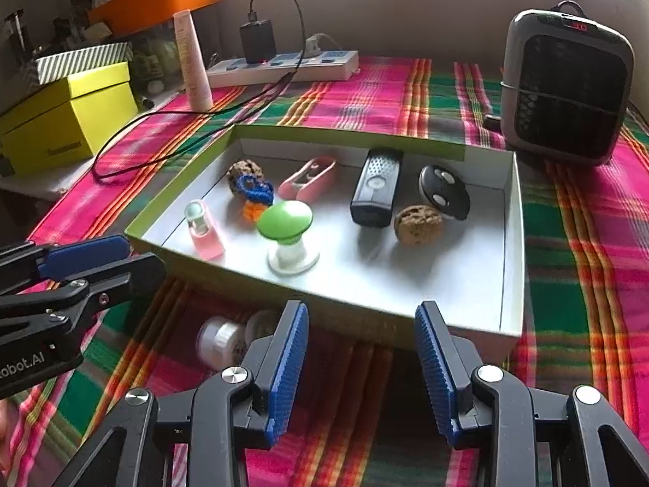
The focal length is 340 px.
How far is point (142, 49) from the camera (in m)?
0.481
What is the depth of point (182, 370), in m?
0.158
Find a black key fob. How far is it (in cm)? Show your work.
Position in the image: (444, 185)
Edges: (420, 175), (470, 209)
Size in the image = √((470 - 420)² + (209 - 175)²) = 60 px
Actual size ≈ 4.2 cm
Distance from the camera = focal length · actual size / size in the image = 340 · 4.2 / 60 = 23.8 cm
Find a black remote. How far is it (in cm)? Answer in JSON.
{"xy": [377, 186], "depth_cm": 22.1}
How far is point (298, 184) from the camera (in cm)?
24.6
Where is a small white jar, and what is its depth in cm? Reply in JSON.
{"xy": [222, 340], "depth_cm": 14.5}
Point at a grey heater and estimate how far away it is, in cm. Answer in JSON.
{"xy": [566, 89], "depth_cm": 22.1}
